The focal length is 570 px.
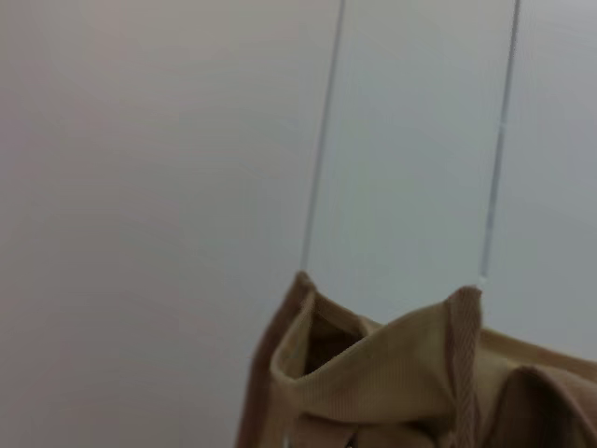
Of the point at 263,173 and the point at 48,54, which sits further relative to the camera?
the point at 263,173

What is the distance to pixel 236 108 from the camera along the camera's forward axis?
442 millimetres

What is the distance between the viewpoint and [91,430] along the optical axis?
1.211 ft

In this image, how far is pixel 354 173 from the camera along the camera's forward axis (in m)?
0.553

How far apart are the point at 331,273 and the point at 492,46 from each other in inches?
15.79

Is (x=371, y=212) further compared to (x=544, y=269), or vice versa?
(x=544, y=269)

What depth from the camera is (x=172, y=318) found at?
0.408 metres

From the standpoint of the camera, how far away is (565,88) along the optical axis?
2.447 ft

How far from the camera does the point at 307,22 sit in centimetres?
49.3

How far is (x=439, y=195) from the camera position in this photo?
0.662 meters

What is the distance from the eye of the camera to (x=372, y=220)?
57.6cm

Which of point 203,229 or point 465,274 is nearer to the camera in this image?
point 203,229

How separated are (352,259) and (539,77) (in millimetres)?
416

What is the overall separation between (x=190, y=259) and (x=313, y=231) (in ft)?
0.452

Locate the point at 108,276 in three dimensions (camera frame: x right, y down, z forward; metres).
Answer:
(-0.120, 0.033, 0.372)

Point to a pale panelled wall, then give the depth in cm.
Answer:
(169, 187), 40.1 cm

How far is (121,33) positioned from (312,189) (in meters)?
0.212

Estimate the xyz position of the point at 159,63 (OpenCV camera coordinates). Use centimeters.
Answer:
(-9.1, -11.1, 38.9)
